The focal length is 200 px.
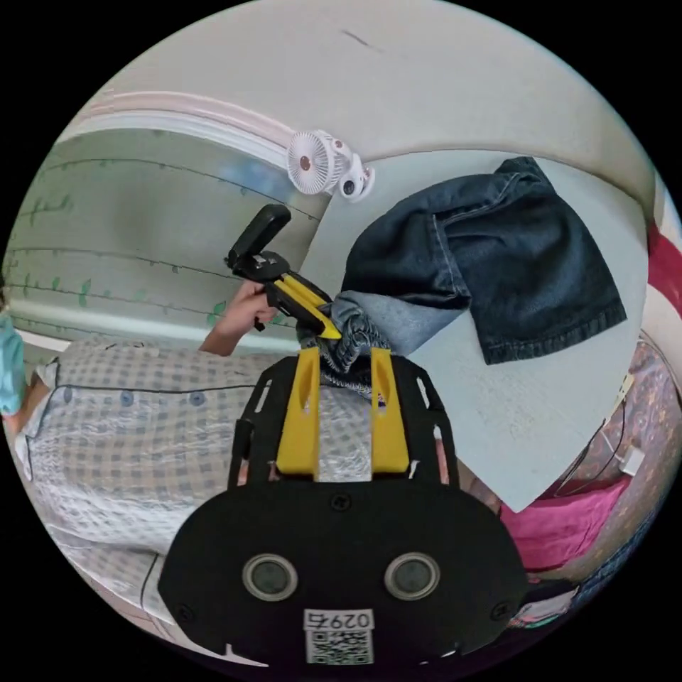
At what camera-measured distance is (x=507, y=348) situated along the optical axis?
0.219 meters

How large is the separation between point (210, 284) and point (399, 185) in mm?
769

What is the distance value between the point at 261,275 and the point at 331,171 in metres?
0.443

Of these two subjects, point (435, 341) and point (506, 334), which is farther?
point (435, 341)

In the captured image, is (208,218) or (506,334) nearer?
(506,334)

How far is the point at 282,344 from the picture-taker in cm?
104.3

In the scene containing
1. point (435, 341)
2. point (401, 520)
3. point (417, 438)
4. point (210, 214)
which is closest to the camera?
point (401, 520)

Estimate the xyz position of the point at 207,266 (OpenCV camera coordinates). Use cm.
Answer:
(-53.2, -31.4, 65.1)

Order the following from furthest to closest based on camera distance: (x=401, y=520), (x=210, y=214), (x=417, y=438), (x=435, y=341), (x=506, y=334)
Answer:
(x=210, y=214) > (x=435, y=341) > (x=506, y=334) > (x=417, y=438) > (x=401, y=520)

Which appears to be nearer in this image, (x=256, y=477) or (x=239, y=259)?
(x=256, y=477)

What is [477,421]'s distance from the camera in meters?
0.279

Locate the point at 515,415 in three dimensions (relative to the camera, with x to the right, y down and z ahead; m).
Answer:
(0.274, 0.109, 0.232)

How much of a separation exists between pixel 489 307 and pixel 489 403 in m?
0.154

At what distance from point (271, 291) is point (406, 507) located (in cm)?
24.4

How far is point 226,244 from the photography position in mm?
651

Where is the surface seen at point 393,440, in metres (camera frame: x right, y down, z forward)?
(0.019, 0.034, 0.066)

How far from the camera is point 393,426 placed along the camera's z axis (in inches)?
2.81

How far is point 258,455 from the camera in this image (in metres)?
0.061

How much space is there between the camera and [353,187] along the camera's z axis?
52.9 centimetres

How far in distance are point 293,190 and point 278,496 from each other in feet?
3.077

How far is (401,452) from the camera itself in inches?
2.46

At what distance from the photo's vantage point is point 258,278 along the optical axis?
0.225m

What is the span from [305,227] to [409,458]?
0.923 m
